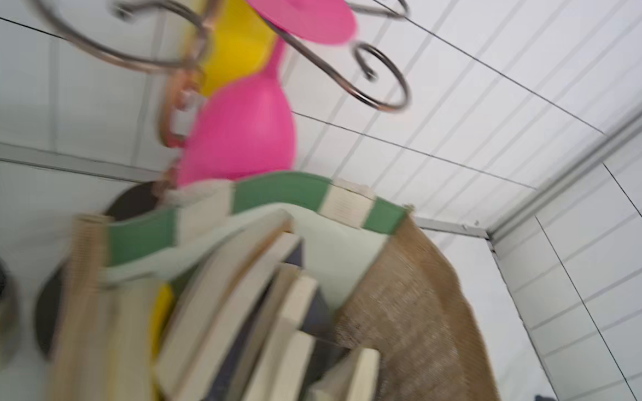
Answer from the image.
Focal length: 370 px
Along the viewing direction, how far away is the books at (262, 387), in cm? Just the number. 20.8
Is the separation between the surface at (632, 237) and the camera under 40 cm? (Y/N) N
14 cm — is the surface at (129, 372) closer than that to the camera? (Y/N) N
